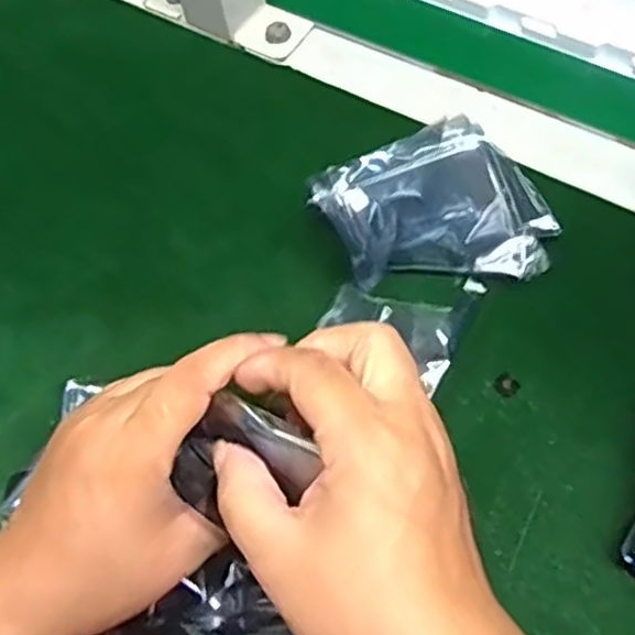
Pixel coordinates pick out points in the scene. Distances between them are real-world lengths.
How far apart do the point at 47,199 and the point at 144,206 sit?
64mm

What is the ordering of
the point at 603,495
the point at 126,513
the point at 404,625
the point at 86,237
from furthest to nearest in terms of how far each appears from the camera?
the point at 86,237
the point at 603,495
the point at 126,513
the point at 404,625

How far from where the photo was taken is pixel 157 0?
50.3 centimetres

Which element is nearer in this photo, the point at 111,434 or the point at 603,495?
the point at 111,434

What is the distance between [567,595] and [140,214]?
0.29 m

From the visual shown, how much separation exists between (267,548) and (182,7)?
0.39m

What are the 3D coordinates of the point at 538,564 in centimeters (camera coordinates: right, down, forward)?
(9.2, 10.1, 31.9)

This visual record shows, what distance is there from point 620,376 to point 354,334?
0.502ft

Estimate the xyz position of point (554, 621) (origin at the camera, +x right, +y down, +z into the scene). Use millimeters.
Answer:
(95, 120, 309)

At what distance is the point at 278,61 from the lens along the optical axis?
470mm

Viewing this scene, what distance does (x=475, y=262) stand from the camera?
1.231ft

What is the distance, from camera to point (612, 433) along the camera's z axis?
340 mm

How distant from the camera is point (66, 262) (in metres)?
0.41

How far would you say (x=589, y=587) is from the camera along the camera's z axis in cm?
31.3

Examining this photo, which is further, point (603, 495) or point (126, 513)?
point (603, 495)

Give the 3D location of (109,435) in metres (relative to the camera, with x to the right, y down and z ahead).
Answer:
(-0.075, 0.042, 0.282)

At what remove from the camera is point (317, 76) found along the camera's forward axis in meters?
0.47

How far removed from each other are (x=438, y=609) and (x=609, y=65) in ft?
1.17

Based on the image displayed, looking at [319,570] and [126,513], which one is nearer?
[319,570]

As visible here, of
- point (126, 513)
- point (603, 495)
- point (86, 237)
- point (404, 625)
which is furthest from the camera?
point (86, 237)

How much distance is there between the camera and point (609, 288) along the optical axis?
372 millimetres

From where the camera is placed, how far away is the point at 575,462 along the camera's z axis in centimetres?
33.6

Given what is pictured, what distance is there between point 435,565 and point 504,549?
0.11 m
